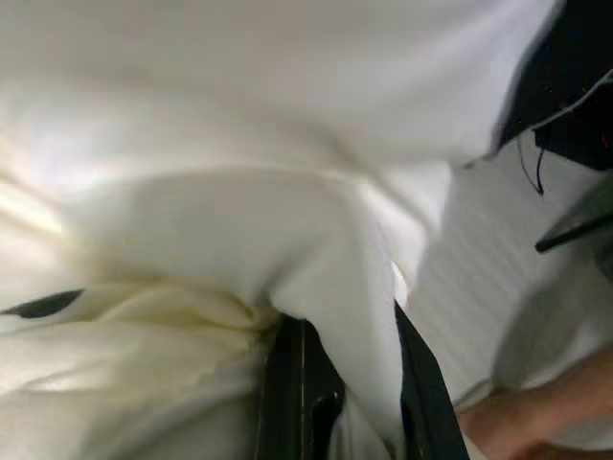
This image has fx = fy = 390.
Any idea how far the point at (x=340, y=341) is from the point at (x=186, y=403) (m)?
approx 0.033 m
From this vantage point, how far off is the point at (x=186, y=347) (m)?
Its depth is about 0.080 m.
Estimate the camera's range to the point at (x=10, y=365). (in m)
That's 0.071 m.
is the point at (x=125, y=424) closer than 0.029 m to the camera
Reply YES or NO.
NO
What depth would a depth sensor at the camera report for the point at (x=186, y=403) (m)?
Depth: 0.075 m.
I'd like the distance from the camera to the point at (x=177, y=362). (in m)
Depth: 0.077 m.
Estimate how far from the lens the point at (x=340, y=341) is. (in m)
Estimated at 0.070 m.
